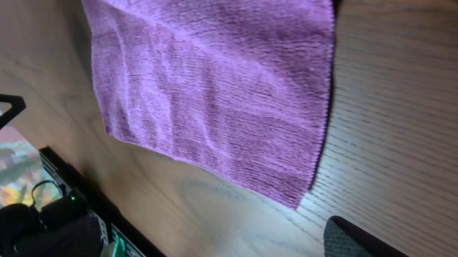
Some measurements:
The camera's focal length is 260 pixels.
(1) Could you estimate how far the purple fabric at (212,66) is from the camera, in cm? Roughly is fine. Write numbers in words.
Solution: twenty-two centimetres
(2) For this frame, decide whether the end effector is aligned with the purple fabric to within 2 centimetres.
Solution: no
